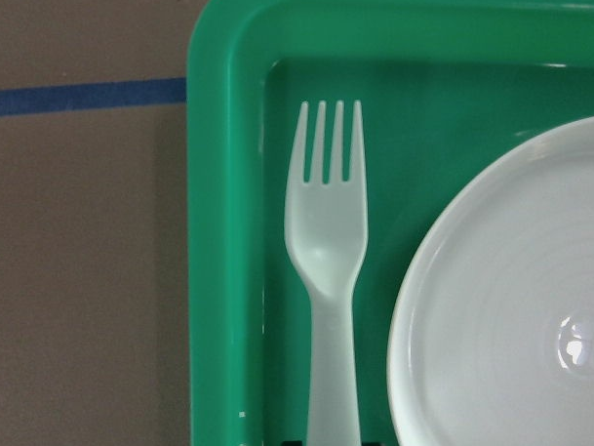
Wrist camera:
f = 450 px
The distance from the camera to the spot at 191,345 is 151 millimeters.
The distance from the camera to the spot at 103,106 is 176 millimeters.
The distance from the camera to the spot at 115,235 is 182 millimeters.
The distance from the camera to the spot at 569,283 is 184 millimeters.
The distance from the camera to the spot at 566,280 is 183 millimeters.
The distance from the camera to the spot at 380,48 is 171 millimeters.
